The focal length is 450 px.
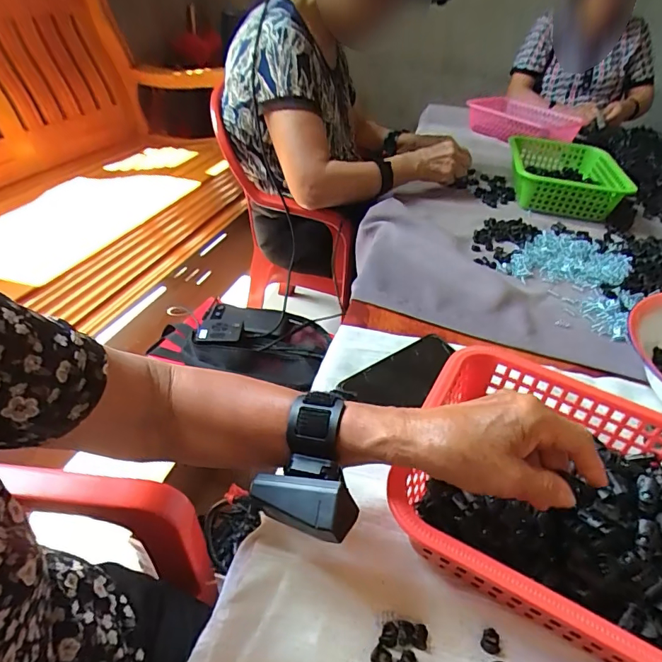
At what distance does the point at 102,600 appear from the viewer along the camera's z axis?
35.7 cm

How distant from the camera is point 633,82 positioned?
1.537 metres

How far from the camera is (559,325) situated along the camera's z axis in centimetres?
60.1

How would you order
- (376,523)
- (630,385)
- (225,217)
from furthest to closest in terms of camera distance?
(225,217) → (630,385) → (376,523)

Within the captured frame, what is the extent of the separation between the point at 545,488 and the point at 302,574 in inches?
7.33

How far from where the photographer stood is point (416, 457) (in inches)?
10.79

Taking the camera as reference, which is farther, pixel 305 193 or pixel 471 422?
pixel 305 193

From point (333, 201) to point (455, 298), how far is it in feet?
1.004

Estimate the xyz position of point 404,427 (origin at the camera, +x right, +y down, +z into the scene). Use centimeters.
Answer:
(4.6, 6.1, 28.2)

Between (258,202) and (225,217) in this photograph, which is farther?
(225,217)

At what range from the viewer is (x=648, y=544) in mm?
334

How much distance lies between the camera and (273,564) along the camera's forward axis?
0.343 metres

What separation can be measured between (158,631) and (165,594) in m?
0.043

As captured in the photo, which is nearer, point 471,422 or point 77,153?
point 471,422

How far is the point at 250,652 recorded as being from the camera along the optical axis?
0.987 feet

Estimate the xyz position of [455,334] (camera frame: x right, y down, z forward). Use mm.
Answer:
(157, 5, 568)

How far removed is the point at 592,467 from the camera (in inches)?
11.60

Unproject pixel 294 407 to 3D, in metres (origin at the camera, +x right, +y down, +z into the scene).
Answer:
(-0.025, 0.053, 0.309)

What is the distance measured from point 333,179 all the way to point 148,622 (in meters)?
0.657

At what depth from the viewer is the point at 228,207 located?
1238 mm

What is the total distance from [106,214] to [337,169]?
837mm

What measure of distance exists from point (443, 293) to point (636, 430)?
29.4cm

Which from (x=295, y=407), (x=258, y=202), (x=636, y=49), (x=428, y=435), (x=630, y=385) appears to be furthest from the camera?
(x=636, y=49)
